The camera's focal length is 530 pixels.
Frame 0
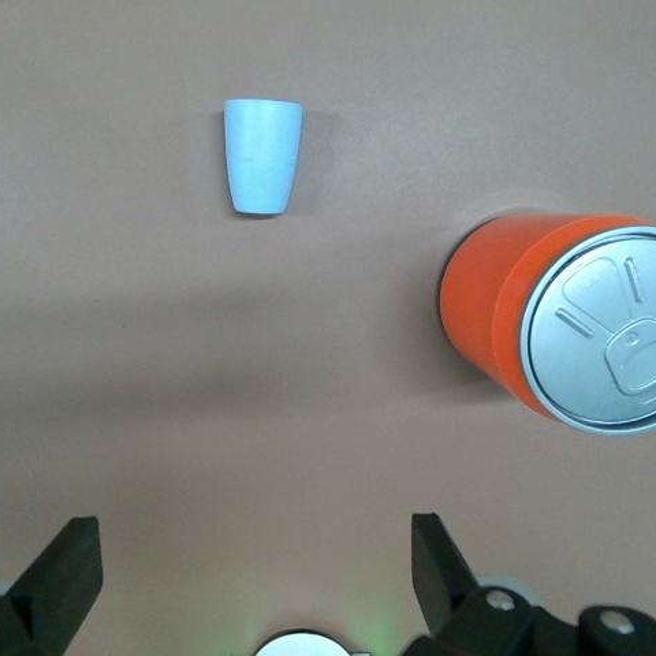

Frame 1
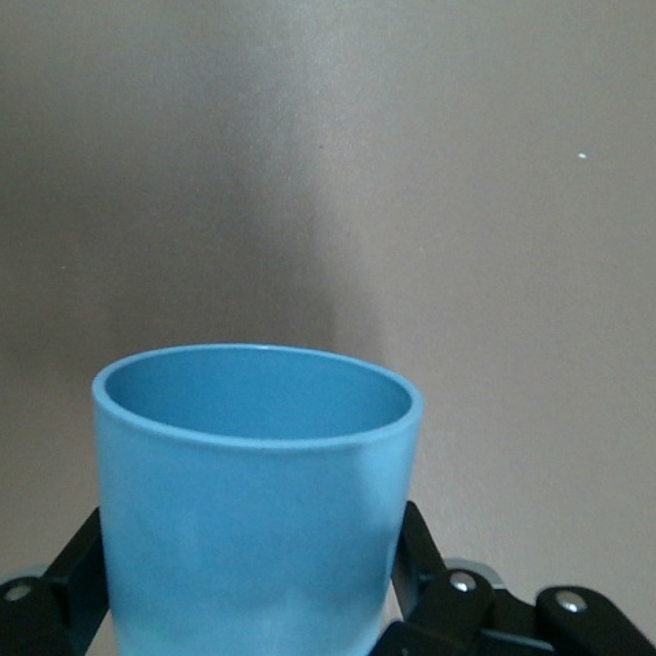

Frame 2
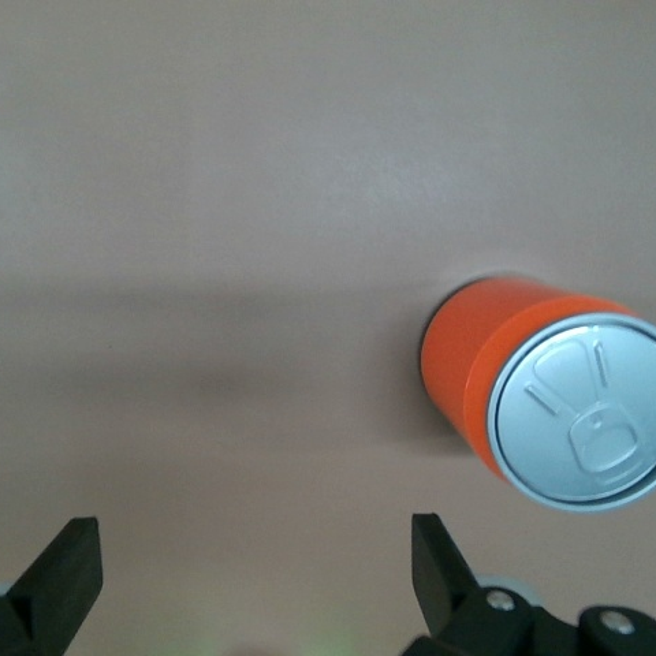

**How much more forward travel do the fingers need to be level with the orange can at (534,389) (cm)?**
Approximately 25.0 cm

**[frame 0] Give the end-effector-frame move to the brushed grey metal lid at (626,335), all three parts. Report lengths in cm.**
27.1 cm to the right, then 2.7 cm up, then 24.3 cm forward

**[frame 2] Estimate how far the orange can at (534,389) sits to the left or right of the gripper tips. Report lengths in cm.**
20.5 cm to the right

